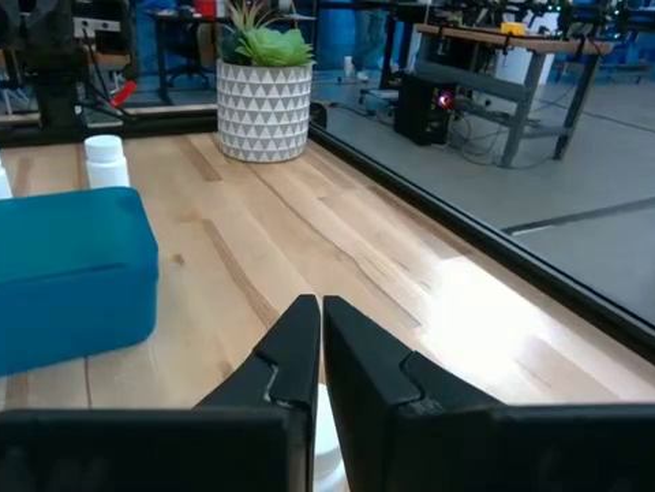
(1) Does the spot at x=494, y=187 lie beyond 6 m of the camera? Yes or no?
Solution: no
